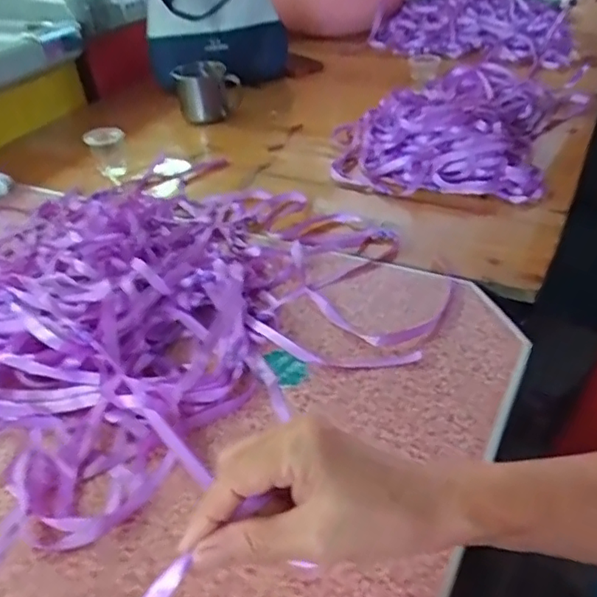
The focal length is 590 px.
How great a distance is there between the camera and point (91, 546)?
0.386 metres

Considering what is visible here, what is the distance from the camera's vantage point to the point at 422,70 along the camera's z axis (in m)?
1.006

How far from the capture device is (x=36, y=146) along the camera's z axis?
95.3 cm

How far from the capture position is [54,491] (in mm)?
410

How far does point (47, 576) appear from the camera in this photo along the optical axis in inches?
14.62

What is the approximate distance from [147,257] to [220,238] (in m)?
0.088

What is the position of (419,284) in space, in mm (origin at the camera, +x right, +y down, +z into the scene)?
(117, -13, 571)

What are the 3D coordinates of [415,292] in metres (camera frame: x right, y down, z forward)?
(0.111, -0.005, 0.560)

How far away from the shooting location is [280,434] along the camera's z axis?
0.301 m

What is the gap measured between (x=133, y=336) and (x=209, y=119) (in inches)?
21.64

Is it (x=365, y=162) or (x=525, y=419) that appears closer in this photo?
(x=365, y=162)

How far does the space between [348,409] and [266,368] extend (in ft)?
0.268

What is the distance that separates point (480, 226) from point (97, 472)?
454 millimetres

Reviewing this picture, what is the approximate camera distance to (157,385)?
1.510ft

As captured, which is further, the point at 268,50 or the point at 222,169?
the point at 268,50

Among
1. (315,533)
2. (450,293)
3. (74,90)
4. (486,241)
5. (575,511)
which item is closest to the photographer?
(315,533)

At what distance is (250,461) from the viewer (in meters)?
0.301

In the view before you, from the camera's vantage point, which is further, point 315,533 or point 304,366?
point 304,366

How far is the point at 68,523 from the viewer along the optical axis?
39.3cm

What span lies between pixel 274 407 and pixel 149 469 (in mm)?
103

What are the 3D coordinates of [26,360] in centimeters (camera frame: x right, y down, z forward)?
(-22.7, 5.1, 49.4)

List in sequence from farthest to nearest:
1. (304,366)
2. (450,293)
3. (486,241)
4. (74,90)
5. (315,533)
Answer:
1. (74,90)
2. (486,241)
3. (450,293)
4. (304,366)
5. (315,533)

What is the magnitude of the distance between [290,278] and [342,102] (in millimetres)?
572
